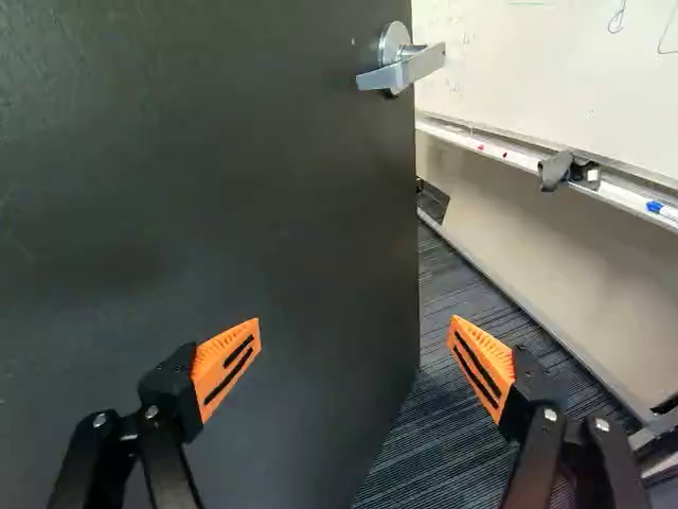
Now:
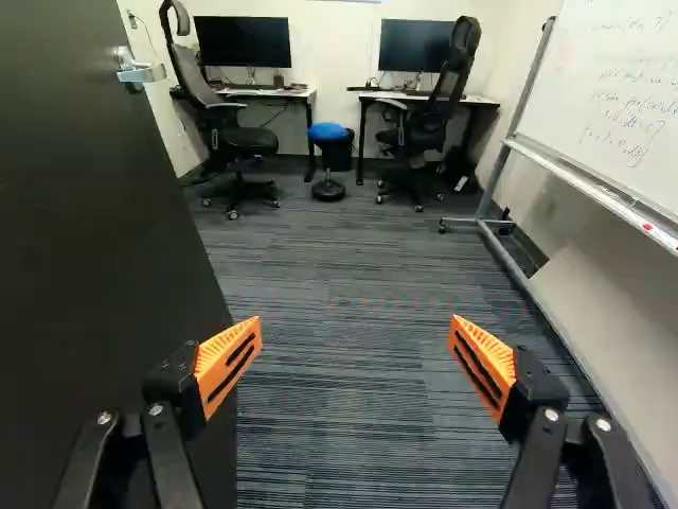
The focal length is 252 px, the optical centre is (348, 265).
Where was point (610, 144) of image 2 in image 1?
[441, 87]
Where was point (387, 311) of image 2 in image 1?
hidden
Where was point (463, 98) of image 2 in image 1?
hidden
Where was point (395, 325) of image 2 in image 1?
hidden
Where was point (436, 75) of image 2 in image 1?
hidden
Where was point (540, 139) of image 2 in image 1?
hidden
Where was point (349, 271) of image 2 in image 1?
hidden
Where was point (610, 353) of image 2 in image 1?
[511, 259]
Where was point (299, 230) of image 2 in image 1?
hidden
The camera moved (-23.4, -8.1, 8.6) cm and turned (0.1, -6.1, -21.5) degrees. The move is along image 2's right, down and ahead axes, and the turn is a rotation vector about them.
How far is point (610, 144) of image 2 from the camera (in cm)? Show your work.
In image 1: (441, 87)
Lens distortion: too large to triangulate
Estimated depth ≈ 91.8 cm
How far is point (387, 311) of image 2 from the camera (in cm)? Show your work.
In image 1: hidden, so can't triangulate
Estimated depth ≈ 134.9 cm
